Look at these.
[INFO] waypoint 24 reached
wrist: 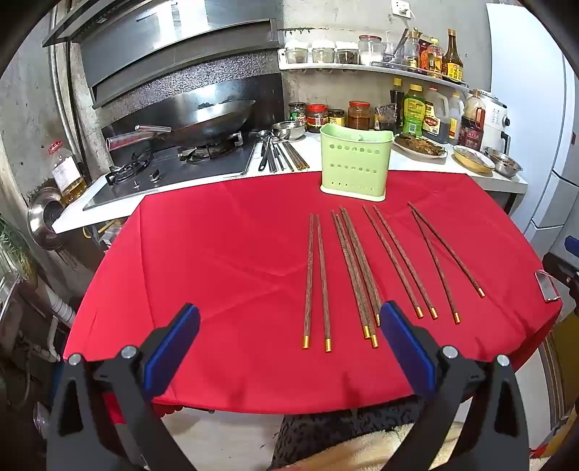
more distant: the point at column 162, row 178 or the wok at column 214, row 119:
The point at column 162, row 178.
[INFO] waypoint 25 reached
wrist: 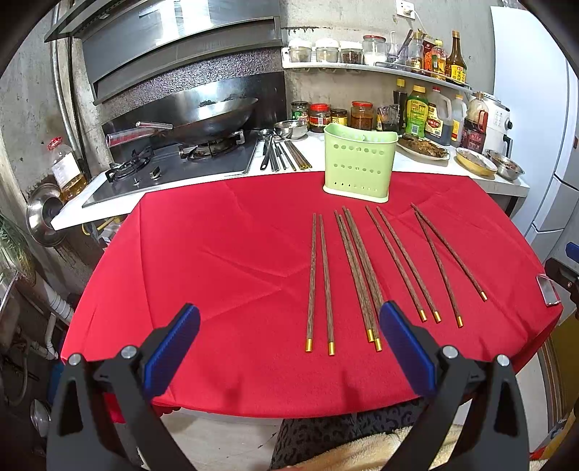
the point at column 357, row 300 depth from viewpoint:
27.6 cm.
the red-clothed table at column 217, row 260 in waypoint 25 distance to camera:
34.3 cm.
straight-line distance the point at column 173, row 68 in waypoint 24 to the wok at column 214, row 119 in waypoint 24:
43.8 cm.
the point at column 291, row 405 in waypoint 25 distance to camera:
18.9 cm.
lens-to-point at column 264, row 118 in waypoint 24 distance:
82.1 cm.
